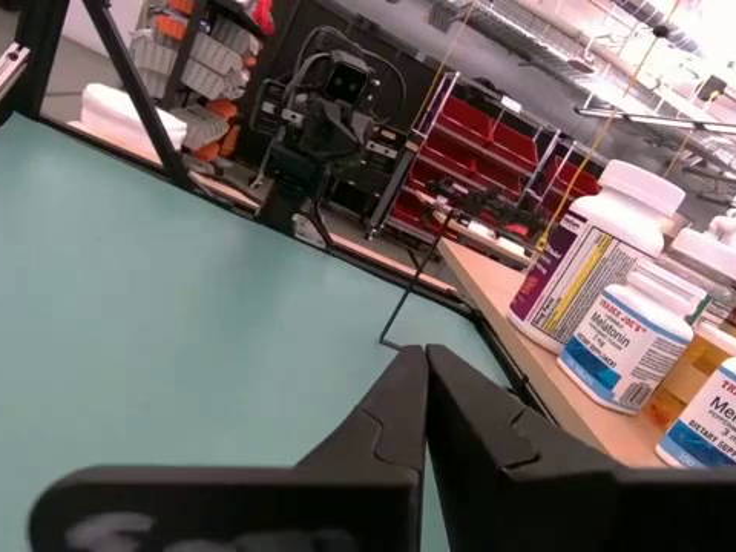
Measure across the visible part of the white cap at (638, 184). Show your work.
Physical size ≈ 5.0 cm
Endpoints: (604, 168), (679, 204)
Size in the image = √((679 - 604)² + (204 - 168)²) = 83 px
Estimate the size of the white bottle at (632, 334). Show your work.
Physical size ≈ 8.0 cm
Endpoints: (590, 396), (673, 276)
Size in the image = √((673 - 590)² + (396 - 276)²) = 146 px
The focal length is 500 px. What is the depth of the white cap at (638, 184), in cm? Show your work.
Distance from the camera = focal length · physical size / size in the image = 500 · 5.0 / 83 = 30.1 cm
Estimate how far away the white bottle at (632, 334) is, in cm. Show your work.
Distance from the camera = focal length · physical size / size in the image = 500 · 8.0 / 146 = 27.4 cm
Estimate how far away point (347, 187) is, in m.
4.74
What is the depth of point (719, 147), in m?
4.53
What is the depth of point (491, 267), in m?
0.53
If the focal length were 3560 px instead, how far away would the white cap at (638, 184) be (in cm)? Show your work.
Distance from the camera = focal length · physical size / size in the image = 3560 · 5.0 / 83 = 214.5 cm
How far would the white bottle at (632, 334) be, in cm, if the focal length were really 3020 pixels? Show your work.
Distance from the camera = focal length · physical size / size in the image = 3020 · 8.0 / 146 = 165.5 cm
